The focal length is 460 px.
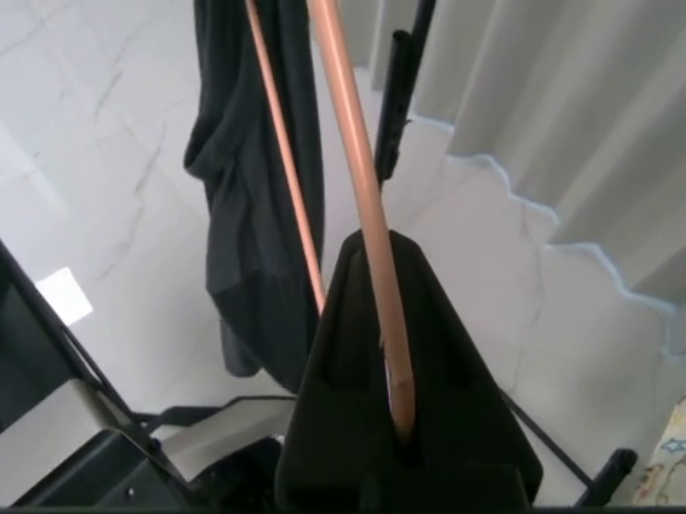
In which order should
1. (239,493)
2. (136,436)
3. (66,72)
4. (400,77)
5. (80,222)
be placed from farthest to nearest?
1. (66,72)
2. (80,222)
3. (239,493)
4. (400,77)
5. (136,436)

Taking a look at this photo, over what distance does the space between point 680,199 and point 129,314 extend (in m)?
1.368

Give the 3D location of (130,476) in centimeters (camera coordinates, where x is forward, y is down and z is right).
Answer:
(34.4, 16.7, -16.2)

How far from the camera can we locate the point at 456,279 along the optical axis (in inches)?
50.93

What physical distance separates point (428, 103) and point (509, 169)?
1.136ft

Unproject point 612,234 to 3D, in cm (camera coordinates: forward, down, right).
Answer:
(126.3, -6.1, 74.4)

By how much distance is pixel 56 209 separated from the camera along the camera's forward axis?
1305 mm

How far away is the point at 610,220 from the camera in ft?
4.029

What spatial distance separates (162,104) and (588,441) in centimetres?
159.2

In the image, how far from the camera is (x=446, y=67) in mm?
1380

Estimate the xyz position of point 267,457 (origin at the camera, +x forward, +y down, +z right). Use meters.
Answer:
(0.811, 0.358, -0.134)

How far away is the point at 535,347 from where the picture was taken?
1.209 meters

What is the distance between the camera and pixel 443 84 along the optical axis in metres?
1.436

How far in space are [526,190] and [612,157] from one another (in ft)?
1.027

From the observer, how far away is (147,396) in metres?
1.084

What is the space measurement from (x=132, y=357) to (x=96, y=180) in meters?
0.577

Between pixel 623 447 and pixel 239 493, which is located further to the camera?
pixel 623 447

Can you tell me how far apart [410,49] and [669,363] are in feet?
3.676

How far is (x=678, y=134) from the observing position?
3.151 feet

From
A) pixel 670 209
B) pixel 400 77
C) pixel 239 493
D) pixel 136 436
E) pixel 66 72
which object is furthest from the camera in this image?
pixel 66 72

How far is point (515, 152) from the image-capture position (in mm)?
1389

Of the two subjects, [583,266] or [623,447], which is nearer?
[623,447]

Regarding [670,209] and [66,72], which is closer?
[670,209]
